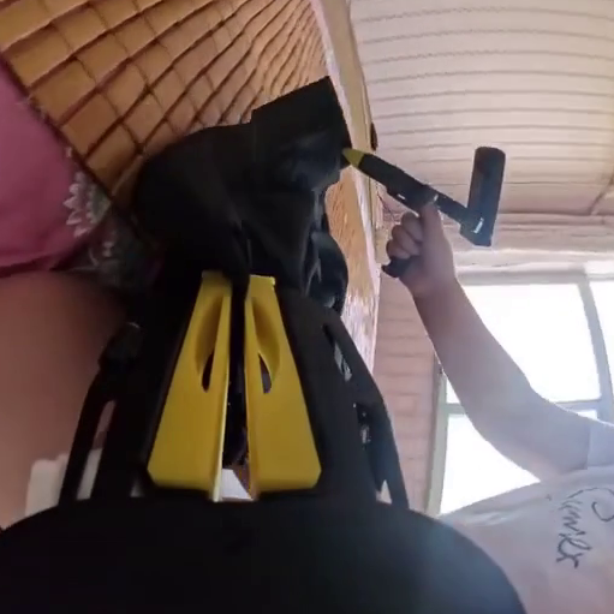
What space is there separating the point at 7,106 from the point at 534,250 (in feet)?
10.460

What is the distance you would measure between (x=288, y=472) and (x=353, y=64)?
77.19 inches

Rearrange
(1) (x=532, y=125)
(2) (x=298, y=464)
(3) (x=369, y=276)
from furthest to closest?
(1) (x=532, y=125), (3) (x=369, y=276), (2) (x=298, y=464)

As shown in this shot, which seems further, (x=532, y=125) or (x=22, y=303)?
(x=532, y=125)

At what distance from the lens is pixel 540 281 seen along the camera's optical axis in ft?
8.745

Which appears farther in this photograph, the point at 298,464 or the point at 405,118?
the point at 405,118

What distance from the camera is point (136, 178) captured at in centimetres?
20.1

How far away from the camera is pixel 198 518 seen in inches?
1.98

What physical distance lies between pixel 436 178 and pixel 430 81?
0.847m

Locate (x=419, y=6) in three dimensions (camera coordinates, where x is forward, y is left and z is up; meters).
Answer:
(1.501, -0.782, 1.757)

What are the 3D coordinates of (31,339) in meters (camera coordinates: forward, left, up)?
(0.163, 0.166, -0.025)

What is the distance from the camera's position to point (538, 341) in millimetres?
2470

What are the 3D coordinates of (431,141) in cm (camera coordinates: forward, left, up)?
(233.5, -99.9, 122.4)

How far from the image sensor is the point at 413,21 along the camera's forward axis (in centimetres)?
159.1

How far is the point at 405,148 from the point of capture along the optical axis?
2429 millimetres

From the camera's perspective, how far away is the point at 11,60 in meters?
0.100

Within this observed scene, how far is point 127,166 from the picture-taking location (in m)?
0.193

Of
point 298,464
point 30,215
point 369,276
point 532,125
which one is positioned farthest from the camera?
point 532,125

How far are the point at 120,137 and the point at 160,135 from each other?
0.043 meters

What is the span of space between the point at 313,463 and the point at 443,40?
2.495 metres

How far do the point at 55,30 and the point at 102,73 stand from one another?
0.146 feet

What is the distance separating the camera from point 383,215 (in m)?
2.635
